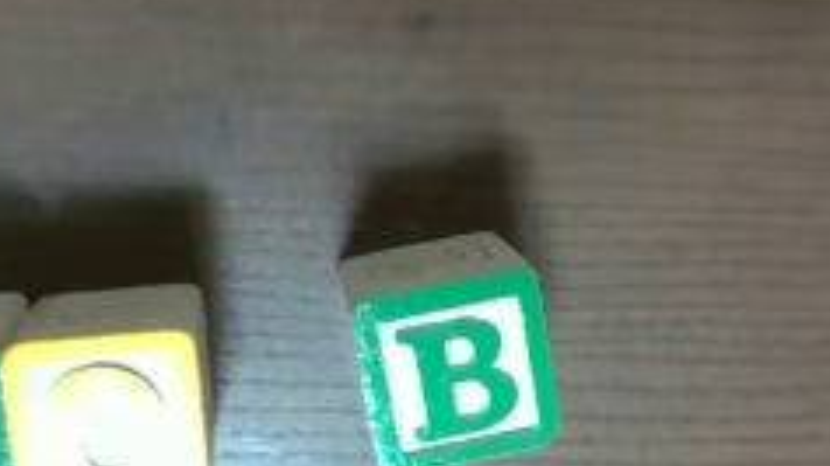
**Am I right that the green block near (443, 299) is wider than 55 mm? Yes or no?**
no

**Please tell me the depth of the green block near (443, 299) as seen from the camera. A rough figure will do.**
roughly 18 cm

